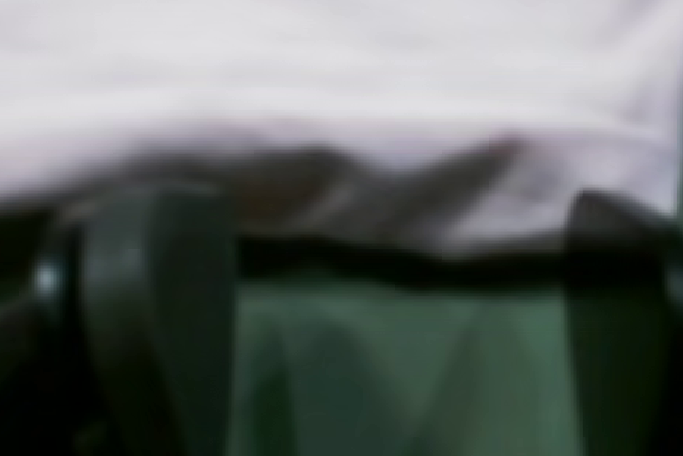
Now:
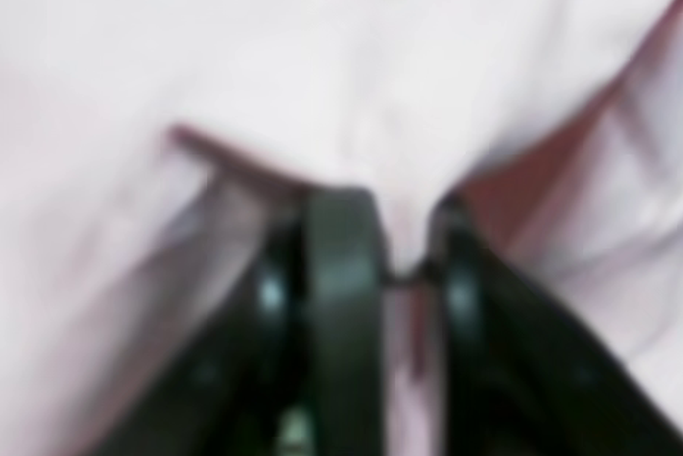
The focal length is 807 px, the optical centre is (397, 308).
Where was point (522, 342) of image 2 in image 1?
on the gripper
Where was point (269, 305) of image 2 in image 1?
on the gripper
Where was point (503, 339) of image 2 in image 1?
on the gripper
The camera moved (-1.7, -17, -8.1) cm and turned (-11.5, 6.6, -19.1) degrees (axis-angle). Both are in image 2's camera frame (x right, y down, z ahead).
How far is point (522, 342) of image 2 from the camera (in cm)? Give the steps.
In image 1: it moves with the camera, so can't triangulate
Depth by eye ≈ 8.6 cm
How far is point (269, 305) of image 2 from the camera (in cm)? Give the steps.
In image 1: it moves with the camera, so can't triangulate
Depth by eye ≈ 9.7 cm
